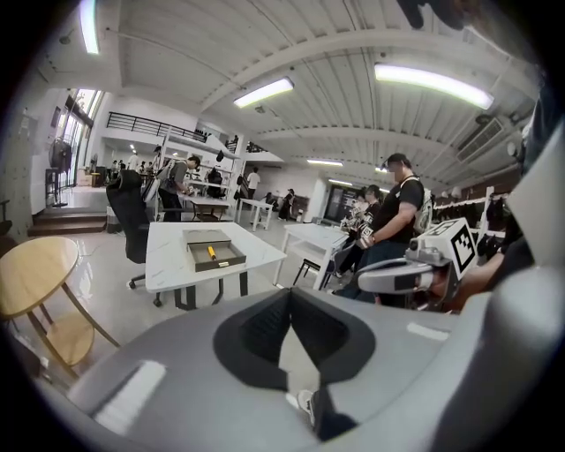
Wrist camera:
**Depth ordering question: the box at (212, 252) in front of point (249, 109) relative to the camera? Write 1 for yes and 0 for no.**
1

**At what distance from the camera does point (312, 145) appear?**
12.3 feet

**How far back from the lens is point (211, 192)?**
11.8 feet

